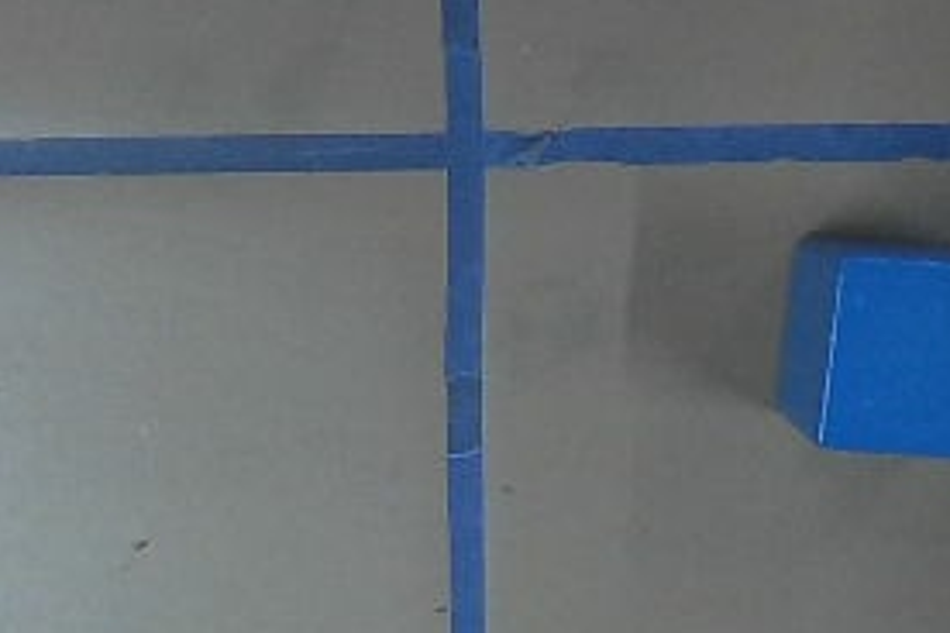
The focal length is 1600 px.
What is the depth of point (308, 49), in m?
0.429
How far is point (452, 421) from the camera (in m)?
0.453
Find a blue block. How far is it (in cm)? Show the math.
Pixel: (903, 335)
Opposite edges: (891, 453), (918, 248)
Size in the image = √((918 − 891)² + (453 − 248)²) = 207 px
Real size ≈ 5.1 cm
Depth = focal length × real size / size in the image = 1600 × 5.1 / 207 = 39.4 cm
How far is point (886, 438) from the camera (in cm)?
40.4
